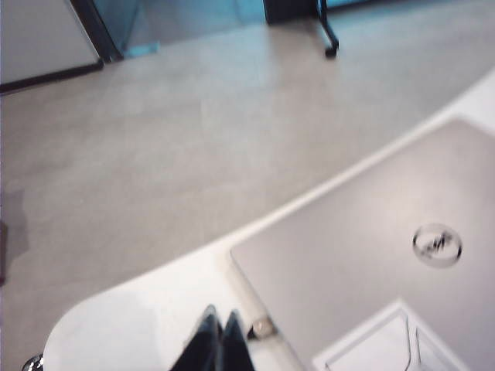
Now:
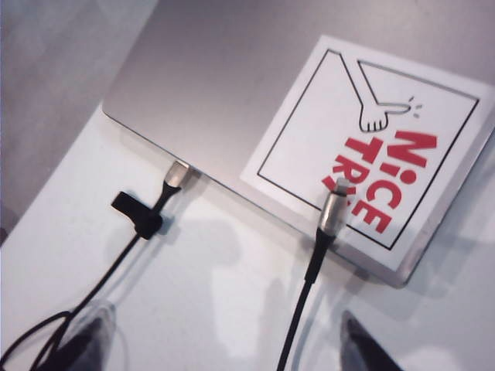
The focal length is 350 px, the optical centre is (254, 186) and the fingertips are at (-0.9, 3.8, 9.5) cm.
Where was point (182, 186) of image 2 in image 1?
[263, 338]
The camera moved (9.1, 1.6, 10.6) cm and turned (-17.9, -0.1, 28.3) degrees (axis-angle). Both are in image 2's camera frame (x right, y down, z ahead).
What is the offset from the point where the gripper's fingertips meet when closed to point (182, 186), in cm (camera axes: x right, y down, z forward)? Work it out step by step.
In image 1: (263, 338)
Lens distortion: small
With the camera's turn undone = (263, 338) rotated by (17.9, 0.1, -28.3) degrees = (303, 204)
Parallax in x = 303 - 182 = 121 px
Pixels from centre = 303 - 254 = 49 px
Depth = (focal length · move right - pixels from centre · move ahead) / parallax = (350 · 9.1 - 49 · 10.6) / 121 = (3185 - 519.4) / 121 = 2665.6 / 121 = 22.0 cm
Right of the camera = (x - centre x) · depth / focal length = (182 - 254) · 22.0 / 350 = -4.5 cm
Down from the camera = (y - centre y) · depth / focal length = (186 - 186) · 22.0 / 350 = 0.0 cm
Offset = (right, down, depth) - fingertips = (-4.5, 0.0, 22.0) - (-0.9, 3.8, 9.5) = (-3.6, -3.8, 12.5) cm
Between the fingers? no
